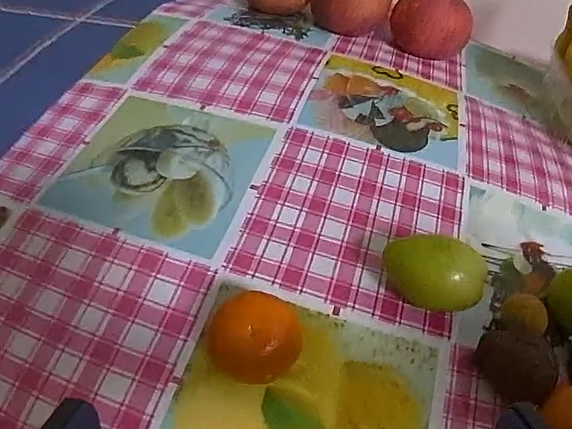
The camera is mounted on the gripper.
If I want to set a napkin beside the green fruit at (x=433, y=271) on the side facing the small orange at (x=253, y=331), which side of the green fruit at (x=433, y=271) is that in the image, left or right?
A. left
B. right
A.
If the small orange at (x=253, y=331) is struck on the side facing away from the green fruit at (x=433, y=271), which way does it get knocked from the camera's view, right or left?
A. right
B. left
A.
